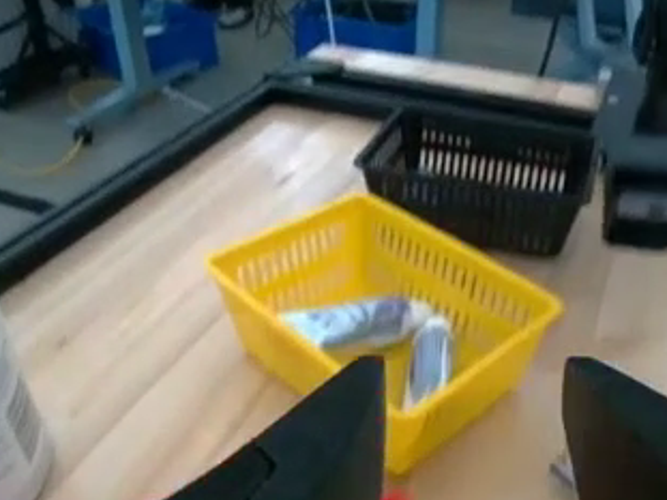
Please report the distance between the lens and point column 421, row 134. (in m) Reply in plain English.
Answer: It's about 0.54 meters away.
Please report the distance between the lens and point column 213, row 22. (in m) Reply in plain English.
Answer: It's about 3.27 meters away.
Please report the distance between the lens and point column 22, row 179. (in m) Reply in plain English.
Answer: It's about 2.37 meters away.
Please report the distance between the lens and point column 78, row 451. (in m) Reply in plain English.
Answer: It's about 0.34 meters away.
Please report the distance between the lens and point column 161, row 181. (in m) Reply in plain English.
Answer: It's about 0.56 meters away.
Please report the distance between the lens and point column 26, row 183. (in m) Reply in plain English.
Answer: It's about 2.35 meters away.
